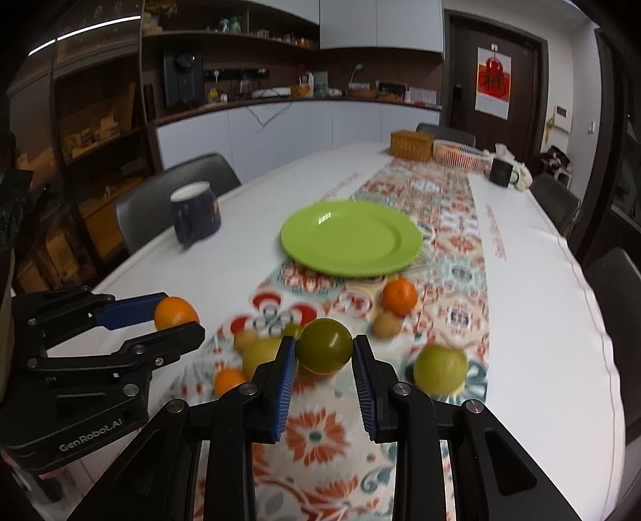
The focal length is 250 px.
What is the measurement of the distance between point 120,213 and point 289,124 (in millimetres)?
1313

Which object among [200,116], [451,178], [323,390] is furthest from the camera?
[200,116]

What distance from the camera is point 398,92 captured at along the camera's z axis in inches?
63.40

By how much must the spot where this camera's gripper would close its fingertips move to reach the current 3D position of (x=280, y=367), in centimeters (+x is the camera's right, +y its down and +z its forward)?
(-1.8, -0.2, -4.1)

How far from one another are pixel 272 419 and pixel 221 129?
1264 millimetres

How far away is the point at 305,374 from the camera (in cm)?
21.9

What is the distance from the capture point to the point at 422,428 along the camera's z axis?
0.056 metres

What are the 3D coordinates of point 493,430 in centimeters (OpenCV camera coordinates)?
(5.1, 4.7, 5.0)

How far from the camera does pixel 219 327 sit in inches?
10.22

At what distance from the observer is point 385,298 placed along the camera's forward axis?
0.262 m

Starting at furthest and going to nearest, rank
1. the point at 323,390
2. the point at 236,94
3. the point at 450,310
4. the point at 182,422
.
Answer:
the point at 236,94 → the point at 450,310 → the point at 323,390 → the point at 182,422

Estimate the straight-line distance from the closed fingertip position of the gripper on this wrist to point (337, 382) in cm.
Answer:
10.3

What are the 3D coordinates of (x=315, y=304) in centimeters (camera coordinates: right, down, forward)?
(-1.0, 3.4, 28.7)

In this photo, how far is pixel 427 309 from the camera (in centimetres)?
27.6

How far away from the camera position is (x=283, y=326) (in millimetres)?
263

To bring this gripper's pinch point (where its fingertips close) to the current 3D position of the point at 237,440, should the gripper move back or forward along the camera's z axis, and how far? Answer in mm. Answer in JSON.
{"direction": "back", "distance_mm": 76}

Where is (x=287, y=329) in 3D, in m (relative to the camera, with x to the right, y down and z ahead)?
(-0.035, 0.051, 0.230)

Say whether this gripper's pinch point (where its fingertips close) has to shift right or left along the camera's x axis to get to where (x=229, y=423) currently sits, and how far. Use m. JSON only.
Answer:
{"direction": "left", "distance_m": 0.029}

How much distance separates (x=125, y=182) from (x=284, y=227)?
3.600ft

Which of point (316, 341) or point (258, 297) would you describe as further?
point (258, 297)

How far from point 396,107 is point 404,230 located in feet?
5.798

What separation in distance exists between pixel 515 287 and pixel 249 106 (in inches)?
53.62

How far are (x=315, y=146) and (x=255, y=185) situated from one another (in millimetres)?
1348

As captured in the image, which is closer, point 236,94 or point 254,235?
point 254,235

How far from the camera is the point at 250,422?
0.065 metres

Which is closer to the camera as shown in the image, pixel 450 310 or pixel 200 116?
pixel 450 310

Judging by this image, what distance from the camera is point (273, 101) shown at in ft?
3.814
